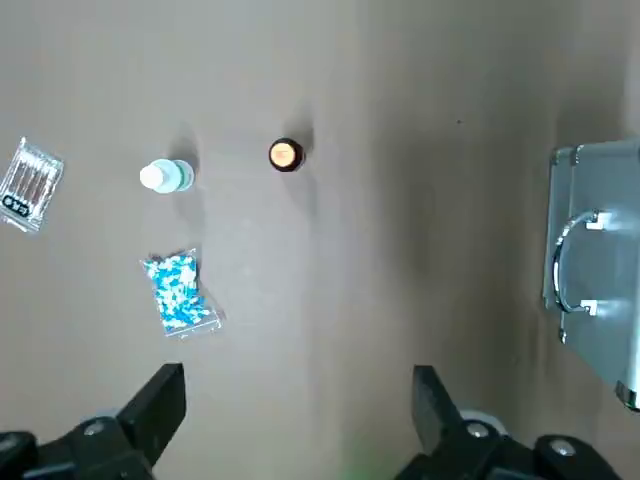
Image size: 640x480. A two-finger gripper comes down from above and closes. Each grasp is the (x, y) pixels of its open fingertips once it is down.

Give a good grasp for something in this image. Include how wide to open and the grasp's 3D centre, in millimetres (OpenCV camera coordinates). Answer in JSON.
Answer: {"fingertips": [[281, 177], [294, 132]], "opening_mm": 62, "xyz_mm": [-45, -121, 521]}

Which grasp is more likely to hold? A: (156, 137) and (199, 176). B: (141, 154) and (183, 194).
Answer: B

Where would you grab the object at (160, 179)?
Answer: [[160, 208], [163, 143]]

